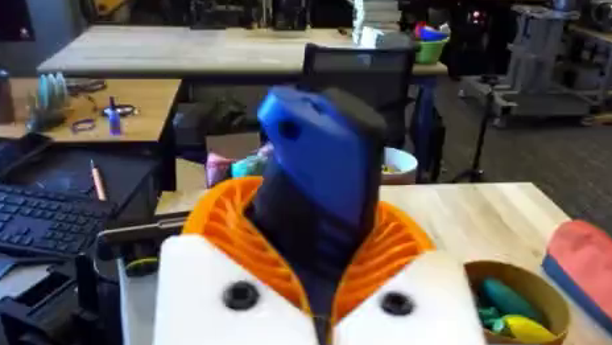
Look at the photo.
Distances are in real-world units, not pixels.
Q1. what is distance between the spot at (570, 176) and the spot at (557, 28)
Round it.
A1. About 1.19 meters apart.

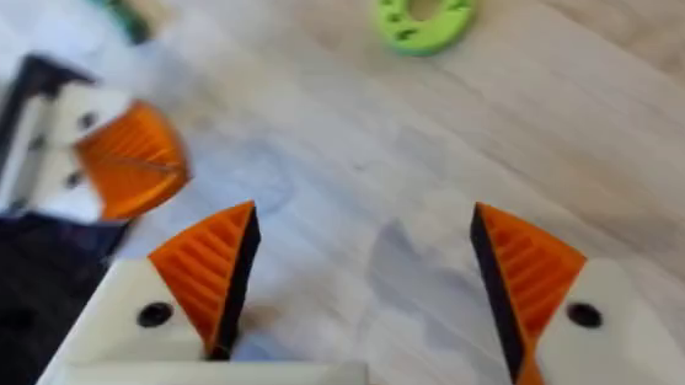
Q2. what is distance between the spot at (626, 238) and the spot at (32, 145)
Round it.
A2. About 0.45 meters apart.

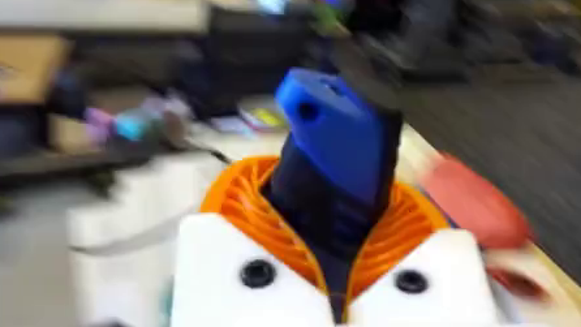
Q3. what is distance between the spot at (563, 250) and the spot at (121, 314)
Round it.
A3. About 2.23 meters apart.

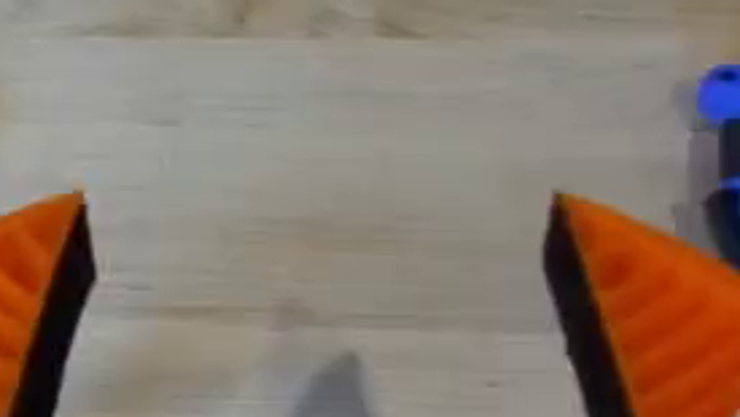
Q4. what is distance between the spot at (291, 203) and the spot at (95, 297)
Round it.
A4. About 0.10 meters apart.

